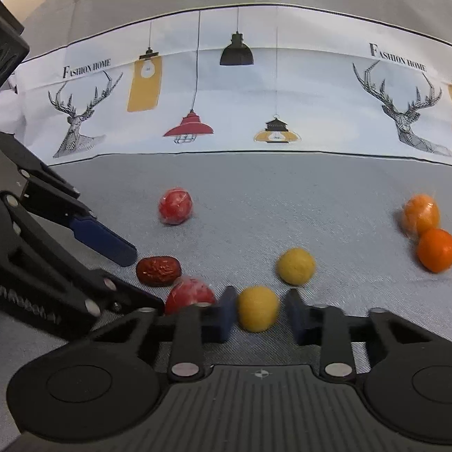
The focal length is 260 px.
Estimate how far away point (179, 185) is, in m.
0.268
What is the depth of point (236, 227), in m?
0.219
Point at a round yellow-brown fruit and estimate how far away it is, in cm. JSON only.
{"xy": [258, 301], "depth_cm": 14.3}
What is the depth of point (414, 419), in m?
0.036
